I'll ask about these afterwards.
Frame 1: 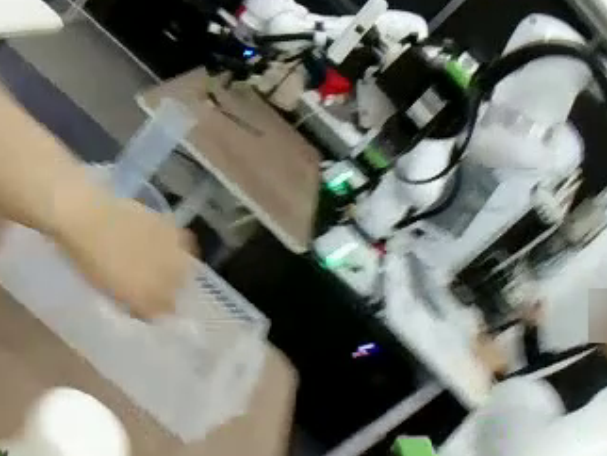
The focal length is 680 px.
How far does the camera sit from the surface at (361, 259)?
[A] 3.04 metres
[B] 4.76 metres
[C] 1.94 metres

C

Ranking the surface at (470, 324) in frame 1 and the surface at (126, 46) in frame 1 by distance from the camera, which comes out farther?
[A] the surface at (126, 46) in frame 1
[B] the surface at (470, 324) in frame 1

A

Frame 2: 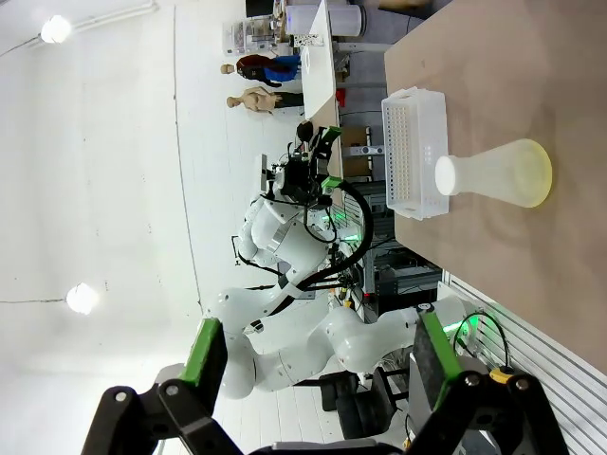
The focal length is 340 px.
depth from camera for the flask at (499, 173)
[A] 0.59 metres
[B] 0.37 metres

B

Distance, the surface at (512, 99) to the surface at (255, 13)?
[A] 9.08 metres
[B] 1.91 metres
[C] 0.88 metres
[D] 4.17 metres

D

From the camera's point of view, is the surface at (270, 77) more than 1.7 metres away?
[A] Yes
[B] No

A

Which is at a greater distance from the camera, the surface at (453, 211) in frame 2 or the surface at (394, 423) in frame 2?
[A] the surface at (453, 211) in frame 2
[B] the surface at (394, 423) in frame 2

B

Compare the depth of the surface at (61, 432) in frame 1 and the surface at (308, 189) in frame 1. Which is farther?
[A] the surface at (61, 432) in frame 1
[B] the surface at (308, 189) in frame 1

B

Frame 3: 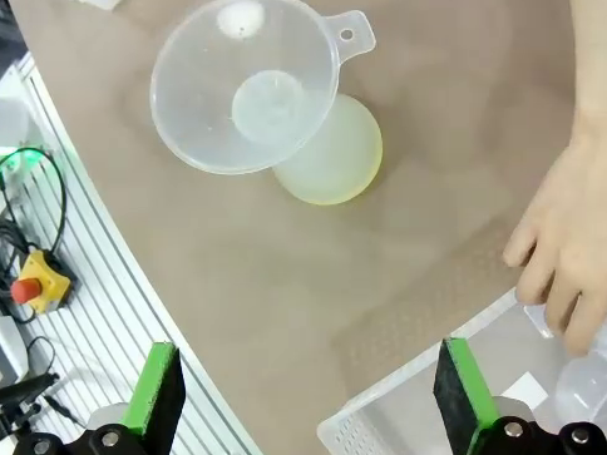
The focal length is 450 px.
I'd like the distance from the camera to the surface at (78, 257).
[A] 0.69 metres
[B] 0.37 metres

A

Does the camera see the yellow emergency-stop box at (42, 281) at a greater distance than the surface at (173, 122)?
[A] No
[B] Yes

B

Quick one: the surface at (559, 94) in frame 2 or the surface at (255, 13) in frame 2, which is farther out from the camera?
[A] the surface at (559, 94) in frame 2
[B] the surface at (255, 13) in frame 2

B

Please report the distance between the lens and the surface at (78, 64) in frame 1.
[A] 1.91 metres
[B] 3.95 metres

B

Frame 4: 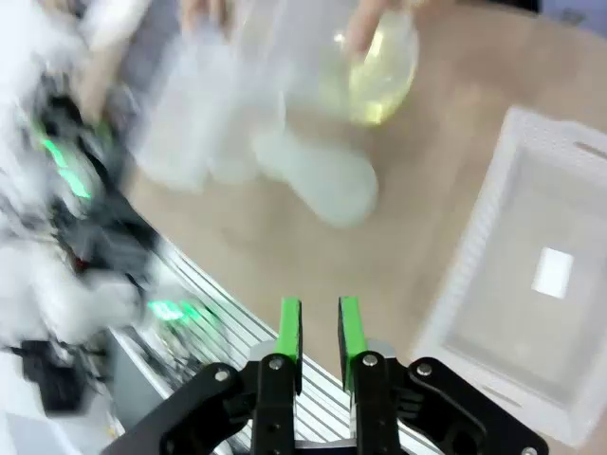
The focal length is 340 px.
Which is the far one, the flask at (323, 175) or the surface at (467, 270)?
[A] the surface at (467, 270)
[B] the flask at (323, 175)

B

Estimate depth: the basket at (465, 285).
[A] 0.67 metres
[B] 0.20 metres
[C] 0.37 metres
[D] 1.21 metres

C

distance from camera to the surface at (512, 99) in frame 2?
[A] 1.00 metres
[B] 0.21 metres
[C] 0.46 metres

C

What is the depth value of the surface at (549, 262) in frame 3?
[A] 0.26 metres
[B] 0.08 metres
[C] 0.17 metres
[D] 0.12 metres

A

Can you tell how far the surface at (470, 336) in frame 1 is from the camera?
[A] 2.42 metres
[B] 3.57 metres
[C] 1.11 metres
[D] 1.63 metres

A

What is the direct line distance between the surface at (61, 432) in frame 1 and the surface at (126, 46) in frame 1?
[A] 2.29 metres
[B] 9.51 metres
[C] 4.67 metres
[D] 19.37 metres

C

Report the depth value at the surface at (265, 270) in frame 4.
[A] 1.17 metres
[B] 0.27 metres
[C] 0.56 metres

C

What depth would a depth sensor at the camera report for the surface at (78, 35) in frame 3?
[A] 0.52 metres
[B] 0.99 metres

A

